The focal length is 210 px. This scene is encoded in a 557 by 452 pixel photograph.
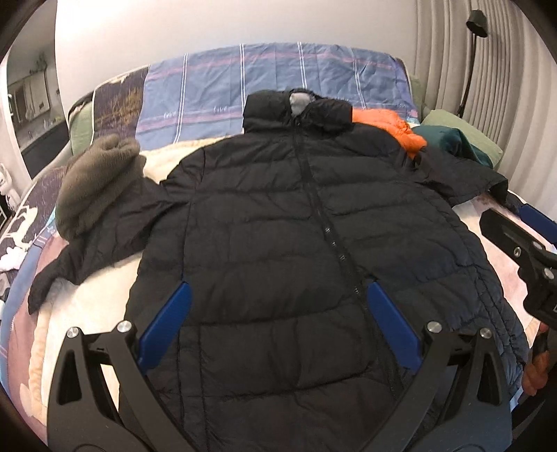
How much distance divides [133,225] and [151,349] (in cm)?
26.3

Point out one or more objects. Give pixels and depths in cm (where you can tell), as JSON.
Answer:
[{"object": "grey fleece", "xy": [94, 180]}, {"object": "jacket", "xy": [279, 243], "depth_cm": 24.4}]

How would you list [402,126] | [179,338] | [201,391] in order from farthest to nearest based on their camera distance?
[402,126]
[179,338]
[201,391]

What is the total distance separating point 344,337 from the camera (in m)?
0.160

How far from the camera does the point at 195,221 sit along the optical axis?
0.273m

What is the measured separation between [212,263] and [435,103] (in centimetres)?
167.7

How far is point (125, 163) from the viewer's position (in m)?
0.352

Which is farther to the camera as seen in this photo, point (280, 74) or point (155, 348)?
point (280, 74)

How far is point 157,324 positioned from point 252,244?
172 millimetres

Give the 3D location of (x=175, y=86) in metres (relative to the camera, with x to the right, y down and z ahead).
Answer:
(-0.527, -0.685, 0.837)

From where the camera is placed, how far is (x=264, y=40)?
877 mm

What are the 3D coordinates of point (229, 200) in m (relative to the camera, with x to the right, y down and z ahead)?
(-0.072, -0.031, 0.309)

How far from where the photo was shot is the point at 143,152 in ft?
2.260

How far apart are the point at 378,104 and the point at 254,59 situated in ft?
2.280

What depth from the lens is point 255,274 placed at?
8.30 inches

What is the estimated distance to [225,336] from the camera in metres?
0.164

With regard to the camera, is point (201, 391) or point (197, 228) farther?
point (197, 228)

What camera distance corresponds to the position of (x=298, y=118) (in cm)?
38.5
